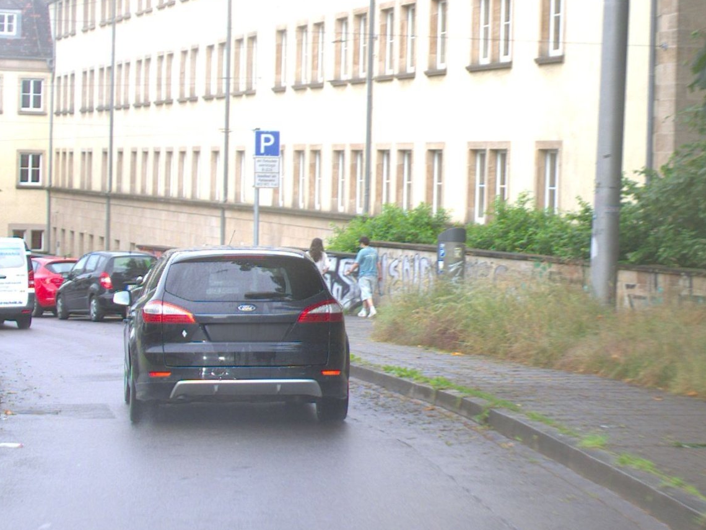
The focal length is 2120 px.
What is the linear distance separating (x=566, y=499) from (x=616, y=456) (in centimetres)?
117

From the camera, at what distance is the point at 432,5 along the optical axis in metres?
56.9

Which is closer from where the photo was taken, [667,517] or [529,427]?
[667,517]

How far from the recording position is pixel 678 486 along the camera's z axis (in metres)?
11.5

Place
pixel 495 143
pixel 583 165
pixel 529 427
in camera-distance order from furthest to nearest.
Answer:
pixel 495 143
pixel 583 165
pixel 529 427

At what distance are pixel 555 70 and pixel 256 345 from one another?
31969mm

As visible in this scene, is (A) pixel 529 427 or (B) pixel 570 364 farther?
(B) pixel 570 364

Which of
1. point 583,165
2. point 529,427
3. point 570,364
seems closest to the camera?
point 529,427

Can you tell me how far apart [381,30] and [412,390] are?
40.0m

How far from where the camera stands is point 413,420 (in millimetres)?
18076

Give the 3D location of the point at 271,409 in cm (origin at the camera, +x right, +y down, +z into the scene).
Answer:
(-66, 116, 1718)

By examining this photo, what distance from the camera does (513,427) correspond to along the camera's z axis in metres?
16.9

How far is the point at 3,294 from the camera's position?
1658 inches

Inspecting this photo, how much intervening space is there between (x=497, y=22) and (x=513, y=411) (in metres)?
35.3

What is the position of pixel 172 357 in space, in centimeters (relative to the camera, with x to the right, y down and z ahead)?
(-140, 71, 1650)

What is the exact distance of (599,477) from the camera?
1322 centimetres

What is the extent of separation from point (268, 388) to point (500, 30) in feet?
118

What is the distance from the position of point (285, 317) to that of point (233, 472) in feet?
9.14

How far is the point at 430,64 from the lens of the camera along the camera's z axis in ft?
187

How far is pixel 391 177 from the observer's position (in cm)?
5906

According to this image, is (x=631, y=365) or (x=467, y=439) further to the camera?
(x=631, y=365)

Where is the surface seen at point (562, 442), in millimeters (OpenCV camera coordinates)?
(1463, 1227, 14798)

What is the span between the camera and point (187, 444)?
15821 mm
